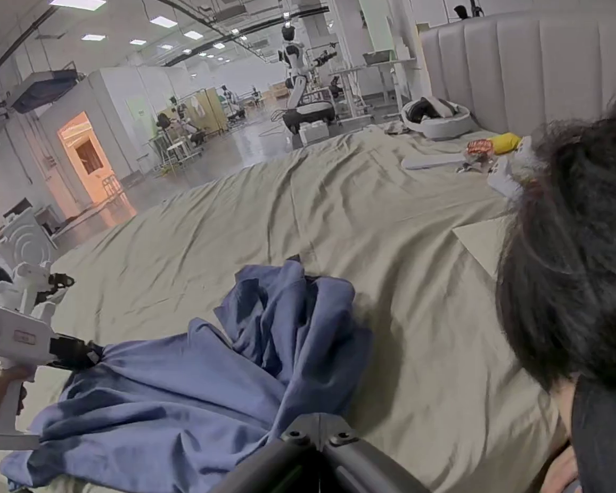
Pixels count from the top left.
The spot at pixel (235,151) or the spot at pixel (70,373): which one is nearer the camera? Use a full sentence.
Looking at the spot at pixel (235,151) and the spot at pixel (70,373), what sits nearer the lens is the spot at pixel (70,373).
How far is the spot at pixel (177,406) from me, looking through this camera, in cm? Use a full sentence.
The estimated depth of the spot at pixel (177,406) from the camera is 27.3 centimeters.
Tell me the depth offset from the spot at pixel (427,351) to the spot at pixel (204,68). Report lengths in cm. Use a full sentence.
The depth of the spot at pixel (204,68) exceeds that of the spot at pixel (427,351) by 605.8 centimeters.
What's the range from the camera to the spot at pixel (566,406), in cm? Use a full sentence.
The spot at pixel (566,406) lies at roughly 16.0 centimeters from the camera.
How far away from the viewer does the spot at pixel (559,220) sit, in cm? Use a full sentence.
Seen from the camera, the spot at pixel (559,220) lies at a depth of 13.8 centimeters.
